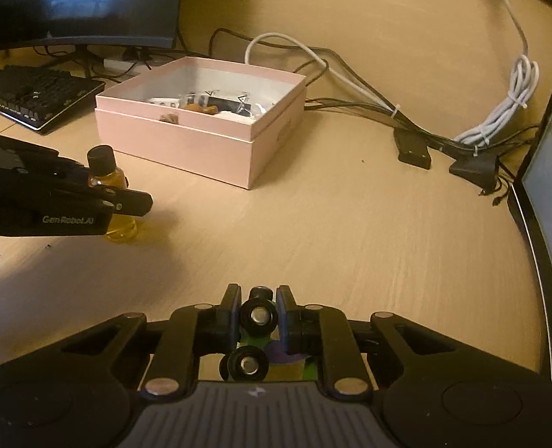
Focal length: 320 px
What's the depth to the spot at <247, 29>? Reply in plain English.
Seen from the camera, the spot at <247, 29> lies at a depth of 48.6 cm.
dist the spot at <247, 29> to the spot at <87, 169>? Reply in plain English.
Going straight from the spot at <247, 29> to the spot at <87, 169> covers 41.5 cm.
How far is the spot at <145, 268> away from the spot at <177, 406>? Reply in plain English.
The distance of the spot at <145, 268> from the spot at <177, 406> is about 19.6 cm.
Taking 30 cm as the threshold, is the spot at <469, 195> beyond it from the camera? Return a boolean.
True
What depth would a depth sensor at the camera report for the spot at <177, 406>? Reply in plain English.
The photo places the spot at <177, 406> at a depth of 5.0 cm.
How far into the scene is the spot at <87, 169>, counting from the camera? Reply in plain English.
The distance from the camera to the spot at <87, 169> is 21.4 cm.
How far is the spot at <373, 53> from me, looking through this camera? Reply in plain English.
The spot at <373, 53> appears at a camera distance of 43.0 cm.
